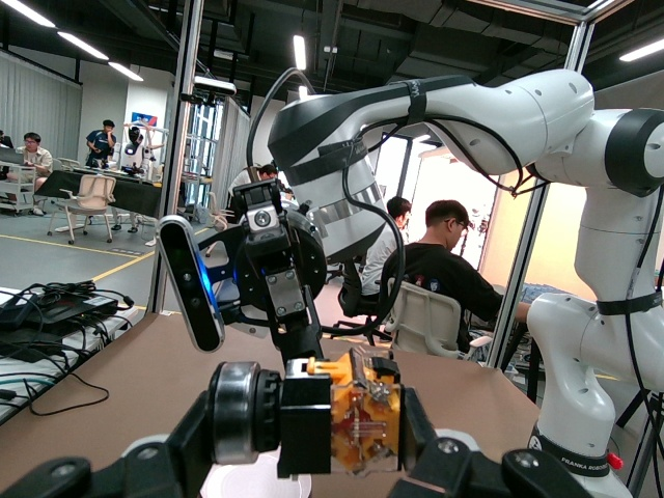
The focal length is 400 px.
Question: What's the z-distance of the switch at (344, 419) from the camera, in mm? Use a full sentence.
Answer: In this image, the depth of the switch at (344, 419) is roughly 132 millimetres.

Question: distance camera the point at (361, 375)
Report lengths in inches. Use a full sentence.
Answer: Looking through the camera, the point at (361, 375) is about 5.5 inches away.

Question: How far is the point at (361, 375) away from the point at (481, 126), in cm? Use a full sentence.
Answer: A string stretched from the point at (361, 375) to the point at (481, 126) would measure 40.9 centimetres.

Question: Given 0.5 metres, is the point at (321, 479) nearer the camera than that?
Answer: no

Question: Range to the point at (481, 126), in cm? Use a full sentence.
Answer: The depth of the point at (481, 126) is 46.4 centimetres.

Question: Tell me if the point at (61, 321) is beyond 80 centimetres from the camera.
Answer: yes

